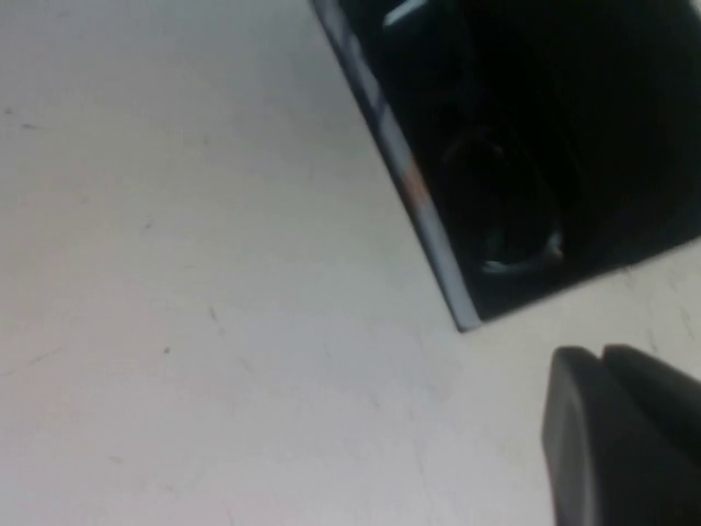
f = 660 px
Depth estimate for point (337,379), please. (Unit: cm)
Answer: Close to 28.7 cm.
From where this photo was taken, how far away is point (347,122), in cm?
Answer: Somewhere near 31.1 cm.
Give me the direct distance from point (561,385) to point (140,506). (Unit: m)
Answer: I'd say 0.214 m.
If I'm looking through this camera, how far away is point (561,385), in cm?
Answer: Roughly 11.4 cm.
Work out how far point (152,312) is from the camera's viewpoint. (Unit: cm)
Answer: The depth is 28.9 cm.
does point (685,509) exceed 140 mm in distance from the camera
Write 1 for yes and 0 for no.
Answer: 0
